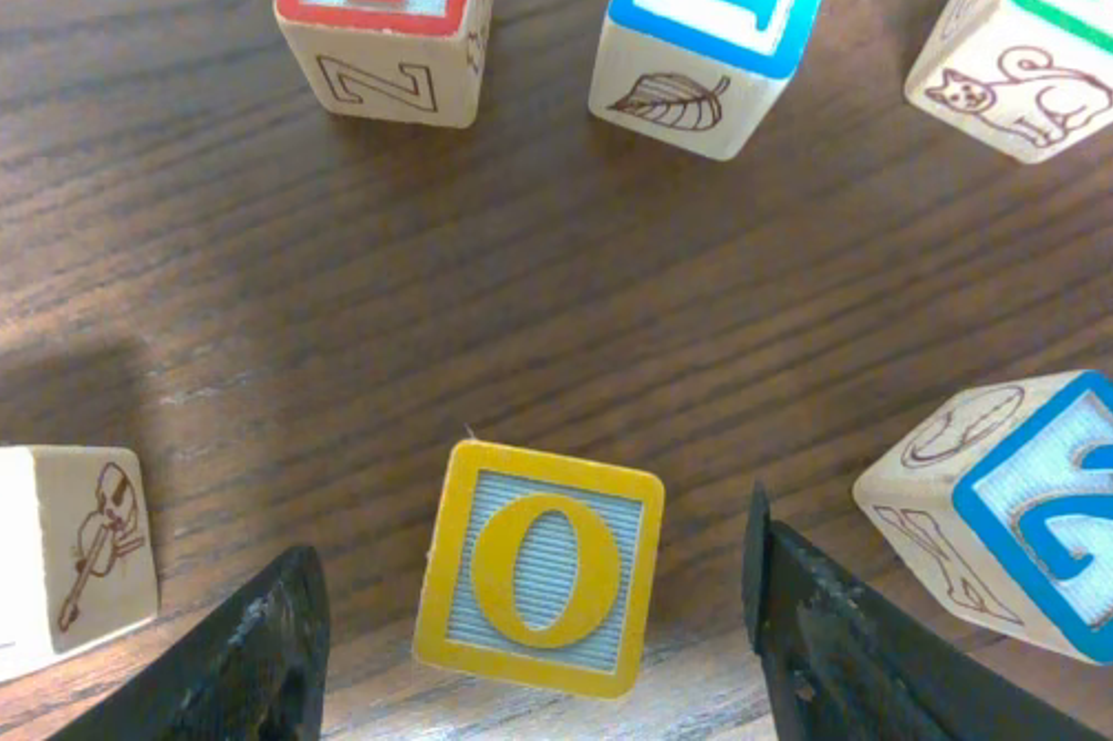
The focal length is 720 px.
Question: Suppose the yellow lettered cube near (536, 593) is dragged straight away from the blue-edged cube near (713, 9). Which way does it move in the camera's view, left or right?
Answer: left

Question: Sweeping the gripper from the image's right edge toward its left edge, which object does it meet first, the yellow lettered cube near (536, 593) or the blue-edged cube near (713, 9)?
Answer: the blue-edged cube

